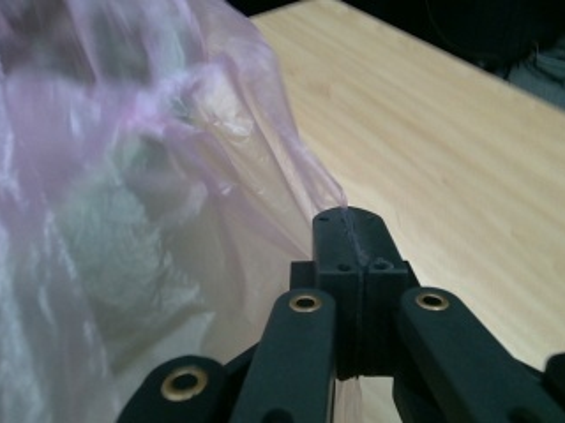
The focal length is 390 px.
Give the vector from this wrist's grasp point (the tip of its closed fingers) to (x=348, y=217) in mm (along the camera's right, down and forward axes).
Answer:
(3, -5, 7)

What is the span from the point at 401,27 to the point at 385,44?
125.8cm

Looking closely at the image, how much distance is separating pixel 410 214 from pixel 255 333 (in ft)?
0.532

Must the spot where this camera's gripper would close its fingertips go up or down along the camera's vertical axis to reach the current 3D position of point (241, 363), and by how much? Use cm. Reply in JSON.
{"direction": "down", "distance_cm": 1.8}

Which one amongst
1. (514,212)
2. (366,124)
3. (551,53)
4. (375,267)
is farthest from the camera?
(551,53)

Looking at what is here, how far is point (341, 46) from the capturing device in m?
0.523

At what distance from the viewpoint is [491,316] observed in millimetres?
254

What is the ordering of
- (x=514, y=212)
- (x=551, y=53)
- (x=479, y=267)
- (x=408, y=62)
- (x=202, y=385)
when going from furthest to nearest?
(x=551, y=53)
(x=408, y=62)
(x=514, y=212)
(x=479, y=267)
(x=202, y=385)

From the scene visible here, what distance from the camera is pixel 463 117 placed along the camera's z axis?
15.79 inches

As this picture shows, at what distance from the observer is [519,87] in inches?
61.49

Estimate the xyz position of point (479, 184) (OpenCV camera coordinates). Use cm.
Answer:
(17.9, -2.5, 33.6)

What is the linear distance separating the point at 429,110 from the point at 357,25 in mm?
230

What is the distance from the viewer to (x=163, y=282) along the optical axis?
0.898ft

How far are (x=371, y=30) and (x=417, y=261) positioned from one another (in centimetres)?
40.1

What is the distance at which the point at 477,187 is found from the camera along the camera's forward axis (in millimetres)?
333

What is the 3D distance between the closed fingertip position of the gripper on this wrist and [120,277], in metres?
0.213

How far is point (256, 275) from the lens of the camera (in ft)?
0.888

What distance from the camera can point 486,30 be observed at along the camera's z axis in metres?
1.469

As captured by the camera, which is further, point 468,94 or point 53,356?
point 468,94

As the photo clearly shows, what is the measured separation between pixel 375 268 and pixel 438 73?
45.9 centimetres

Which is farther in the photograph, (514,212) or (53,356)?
(514,212)

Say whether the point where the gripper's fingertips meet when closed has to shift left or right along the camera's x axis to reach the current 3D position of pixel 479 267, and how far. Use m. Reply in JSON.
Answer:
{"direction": "right", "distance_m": 0.132}

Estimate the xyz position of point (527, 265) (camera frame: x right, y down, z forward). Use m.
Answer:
(0.186, 0.041, 0.277)

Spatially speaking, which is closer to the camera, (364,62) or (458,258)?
(458,258)

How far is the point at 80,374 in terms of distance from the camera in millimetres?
244

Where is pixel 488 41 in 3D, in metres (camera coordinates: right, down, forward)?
(0.838, -0.695, 1.494)

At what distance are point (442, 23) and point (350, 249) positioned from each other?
5.714 ft
